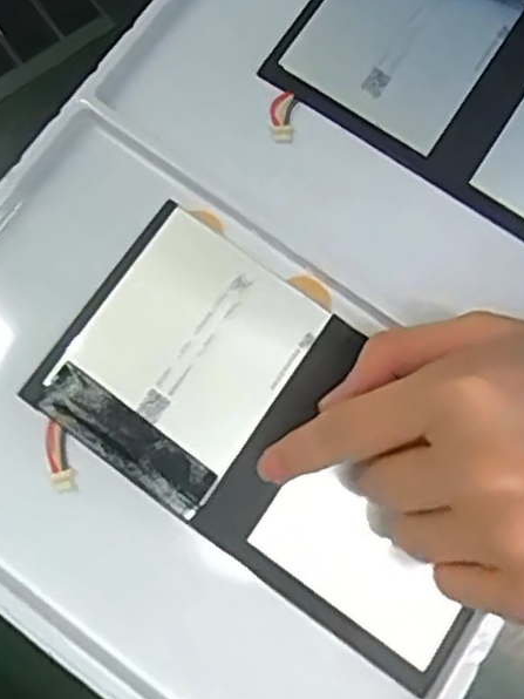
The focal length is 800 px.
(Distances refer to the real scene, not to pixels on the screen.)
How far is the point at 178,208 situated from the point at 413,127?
0.10 m

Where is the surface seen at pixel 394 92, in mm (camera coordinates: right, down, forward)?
(55, -107, 320)

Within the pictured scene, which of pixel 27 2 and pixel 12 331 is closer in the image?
pixel 12 331

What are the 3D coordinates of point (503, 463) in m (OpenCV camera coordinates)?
(0.064, 0.029, 0.220)

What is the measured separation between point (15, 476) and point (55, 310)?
6.0cm

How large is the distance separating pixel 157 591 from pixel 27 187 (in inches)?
6.08

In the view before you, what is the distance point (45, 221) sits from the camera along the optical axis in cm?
30.3

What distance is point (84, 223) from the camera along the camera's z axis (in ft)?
1.01

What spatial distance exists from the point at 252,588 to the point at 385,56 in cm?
21.2

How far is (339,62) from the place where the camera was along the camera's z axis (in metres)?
0.32

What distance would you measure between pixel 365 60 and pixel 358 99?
1.8 centimetres

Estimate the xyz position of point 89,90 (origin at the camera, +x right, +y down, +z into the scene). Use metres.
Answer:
(-0.068, -0.102, 0.306)

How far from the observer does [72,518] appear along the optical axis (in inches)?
11.76

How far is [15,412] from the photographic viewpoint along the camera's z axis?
300 mm

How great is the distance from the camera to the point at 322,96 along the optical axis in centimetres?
31.9

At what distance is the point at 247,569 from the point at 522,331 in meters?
0.13

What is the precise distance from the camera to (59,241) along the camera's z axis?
0.30 meters

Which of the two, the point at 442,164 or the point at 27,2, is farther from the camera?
the point at 27,2

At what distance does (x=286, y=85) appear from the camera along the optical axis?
12.63 inches

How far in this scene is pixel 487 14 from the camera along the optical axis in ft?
1.07

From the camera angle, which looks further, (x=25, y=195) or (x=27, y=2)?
(x=27, y=2)
